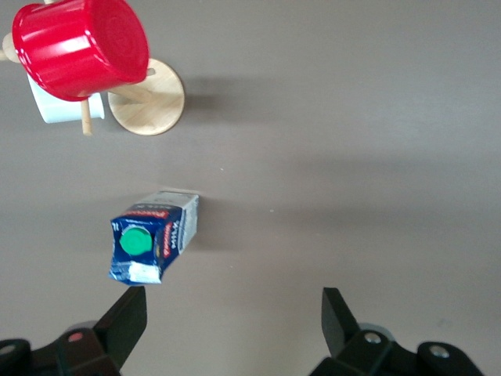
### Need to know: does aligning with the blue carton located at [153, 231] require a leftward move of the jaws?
yep

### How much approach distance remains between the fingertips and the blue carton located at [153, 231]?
about 18.9 cm

